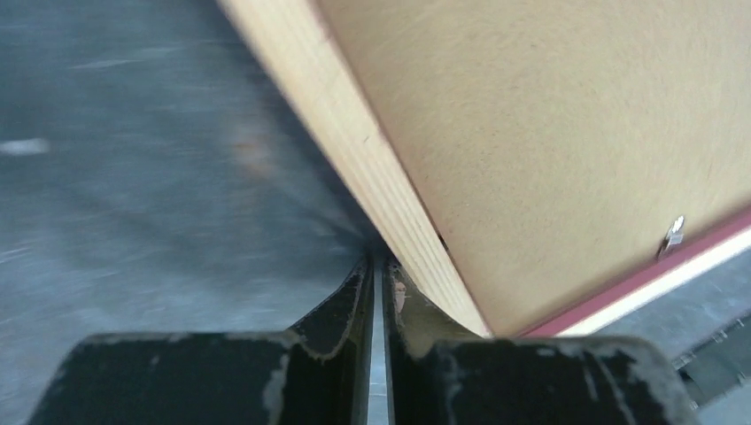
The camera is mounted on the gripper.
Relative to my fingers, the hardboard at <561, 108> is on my right.
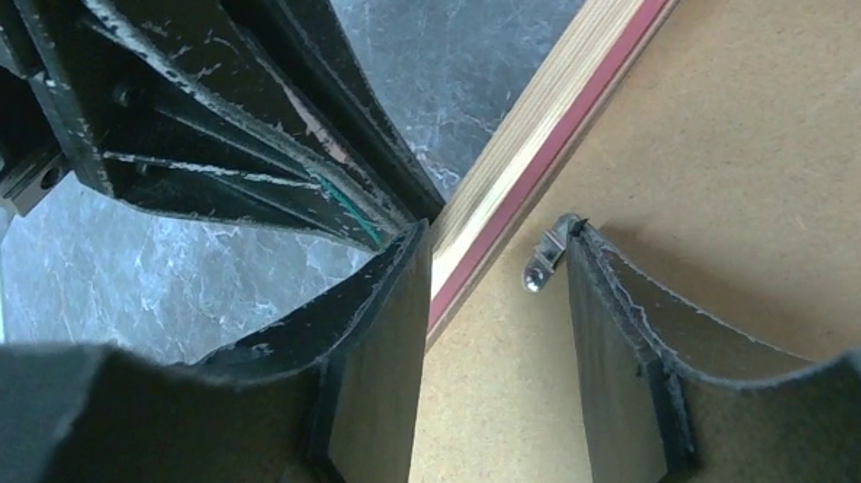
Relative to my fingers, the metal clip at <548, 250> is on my right.
